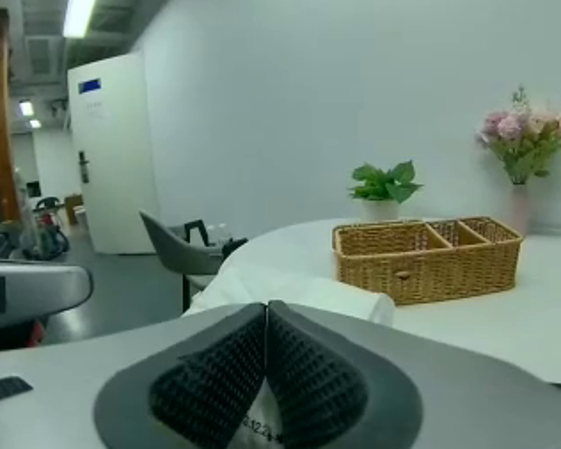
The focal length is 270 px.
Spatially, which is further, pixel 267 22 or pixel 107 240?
pixel 107 240

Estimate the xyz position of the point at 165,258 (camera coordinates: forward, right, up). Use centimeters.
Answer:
(112.3, -49.4, -15.8)

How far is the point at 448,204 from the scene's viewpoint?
2.405 feet

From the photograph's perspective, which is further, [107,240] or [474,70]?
[107,240]

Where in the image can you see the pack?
(357, 300)

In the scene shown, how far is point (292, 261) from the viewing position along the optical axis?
2.046ft

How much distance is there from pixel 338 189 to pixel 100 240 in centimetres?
283.0

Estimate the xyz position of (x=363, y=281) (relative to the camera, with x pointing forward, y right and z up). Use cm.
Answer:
(42.0, 12.9, -9.1)

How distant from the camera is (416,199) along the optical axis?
0.799m

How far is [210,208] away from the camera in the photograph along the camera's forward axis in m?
1.738

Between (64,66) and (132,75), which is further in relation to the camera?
(64,66)

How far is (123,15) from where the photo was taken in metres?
2.042

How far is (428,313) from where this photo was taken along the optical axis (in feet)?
1.290

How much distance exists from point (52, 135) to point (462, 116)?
5122mm

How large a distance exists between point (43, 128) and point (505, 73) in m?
5.385

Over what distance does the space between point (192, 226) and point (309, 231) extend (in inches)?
35.35

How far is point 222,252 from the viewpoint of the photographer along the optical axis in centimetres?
110.6

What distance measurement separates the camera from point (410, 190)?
0.640 m
